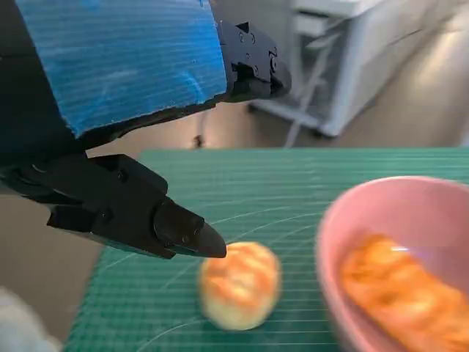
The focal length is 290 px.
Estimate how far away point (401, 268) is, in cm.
23.4
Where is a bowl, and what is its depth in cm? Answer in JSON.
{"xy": [381, 221], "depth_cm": 27.4}
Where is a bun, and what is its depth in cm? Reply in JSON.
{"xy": [239, 284], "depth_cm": 23.6}
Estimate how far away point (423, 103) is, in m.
1.501
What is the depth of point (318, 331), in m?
0.259
